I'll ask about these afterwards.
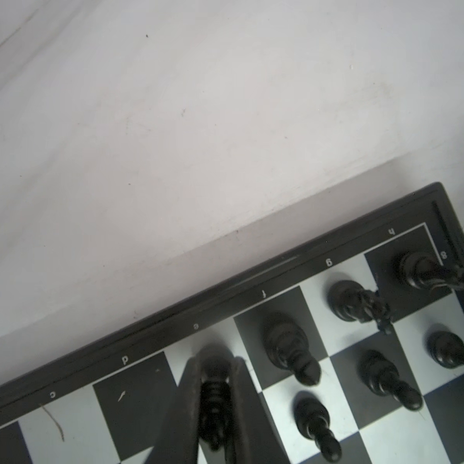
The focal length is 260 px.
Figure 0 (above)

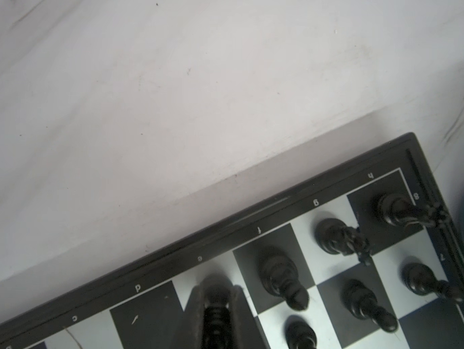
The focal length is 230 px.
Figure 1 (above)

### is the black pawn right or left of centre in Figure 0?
right

